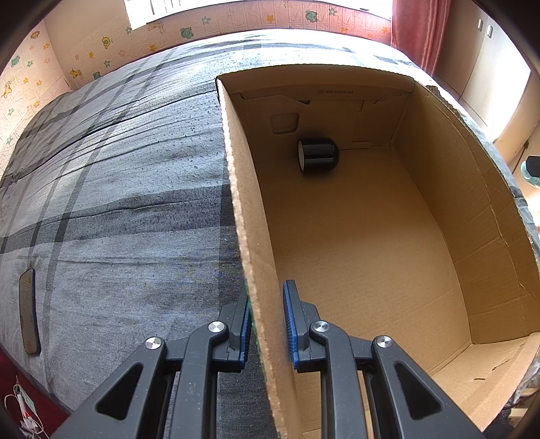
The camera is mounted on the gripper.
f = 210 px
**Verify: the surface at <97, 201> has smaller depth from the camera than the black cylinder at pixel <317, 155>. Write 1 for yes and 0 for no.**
0

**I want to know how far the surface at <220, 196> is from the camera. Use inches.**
8.4 inches

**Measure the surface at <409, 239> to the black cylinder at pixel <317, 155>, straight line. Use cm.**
12.9 centimeters

